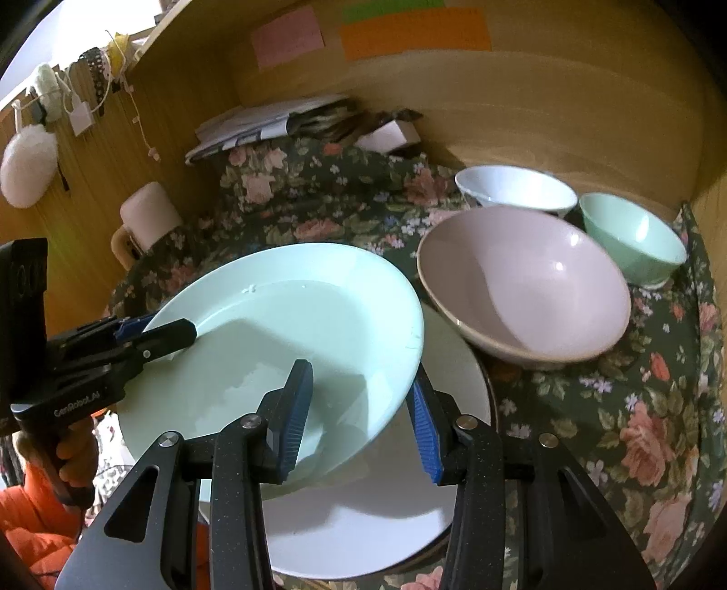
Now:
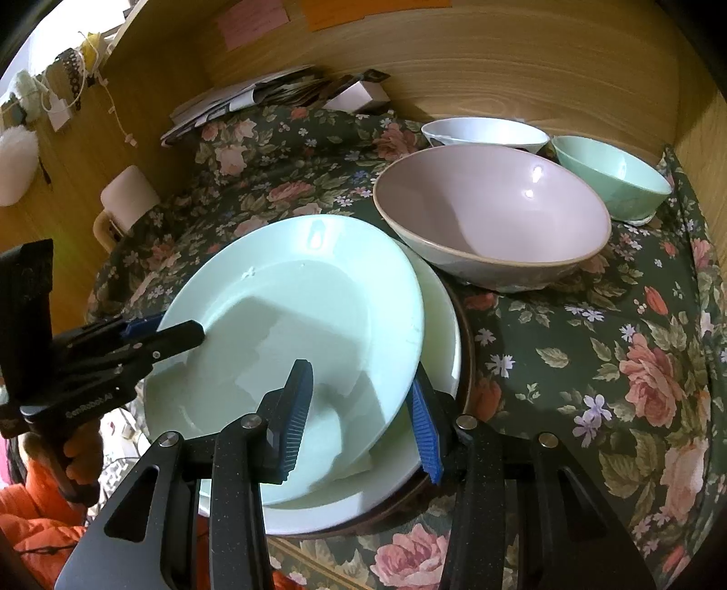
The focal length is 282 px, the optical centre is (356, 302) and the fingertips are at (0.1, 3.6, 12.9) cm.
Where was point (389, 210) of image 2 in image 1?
[429, 279]
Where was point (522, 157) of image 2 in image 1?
[553, 226]
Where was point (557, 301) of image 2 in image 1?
[572, 371]
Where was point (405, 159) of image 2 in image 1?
[444, 221]
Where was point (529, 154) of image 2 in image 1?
[558, 221]
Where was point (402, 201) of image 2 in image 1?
[440, 269]
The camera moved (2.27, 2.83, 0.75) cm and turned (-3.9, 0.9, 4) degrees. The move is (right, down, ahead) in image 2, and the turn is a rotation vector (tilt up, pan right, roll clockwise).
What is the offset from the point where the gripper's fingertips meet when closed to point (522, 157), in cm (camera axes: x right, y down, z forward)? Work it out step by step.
Same point in image 1: (553, 226)
Lens distortion: too large to triangulate
Depth by eye ~ 17.2 cm
Right of the camera ~ 13.1 cm
Down from the camera ~ -11.5 cm
Offset = (right, down, depth) - fingertips = (13.1, -11.5, 17.2) - (0.1, 3.6, 12.9) = (13.0, -15.1, 4.3) cm
Would the fingertips close on that exact spot? no
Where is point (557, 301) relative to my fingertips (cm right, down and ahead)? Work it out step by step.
Same point in image 1: (572, 371)
Lens distortion: too large to triangulate
Depth by eye ~ 14.1 cm
Right of the camera ~ 12.4 cm
Down from the camera ~ -0.1 cm
Offset = (right, down, depth) - fingertips = (12.4, -0.1, 14.1) - (0.1, 3.6, 12.9) = (12.3, -3.7, 1.2) cm
Would the fingertips close on that exact spot? no
